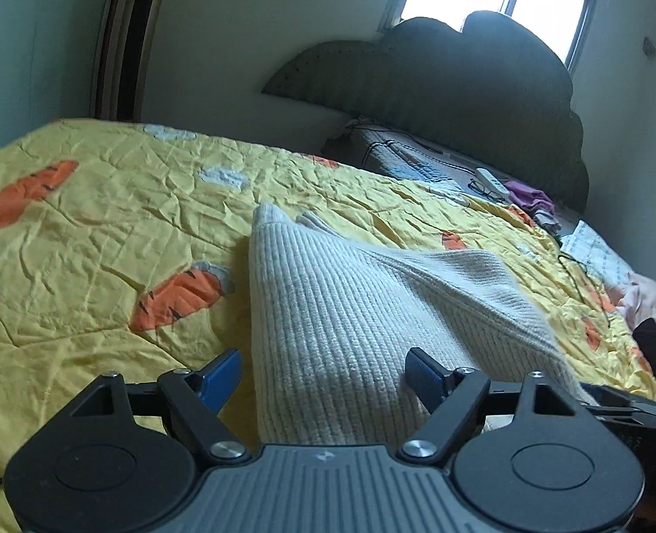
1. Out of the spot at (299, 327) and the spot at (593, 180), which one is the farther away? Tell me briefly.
The spot at (593, 180), it's more distant.
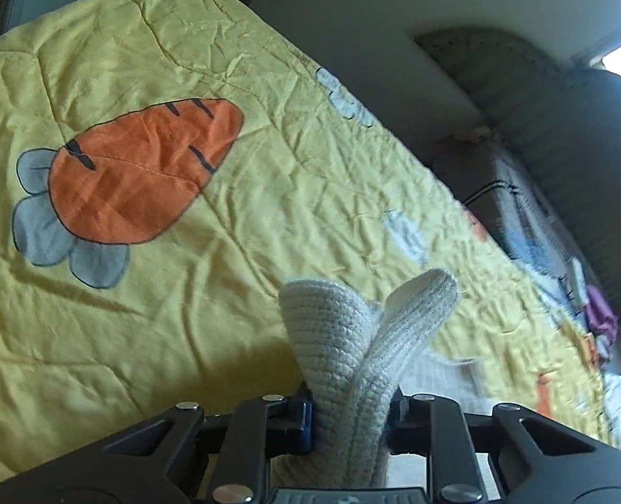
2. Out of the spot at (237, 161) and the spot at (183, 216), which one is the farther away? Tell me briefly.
The spot at (237, 161), it's more distant.
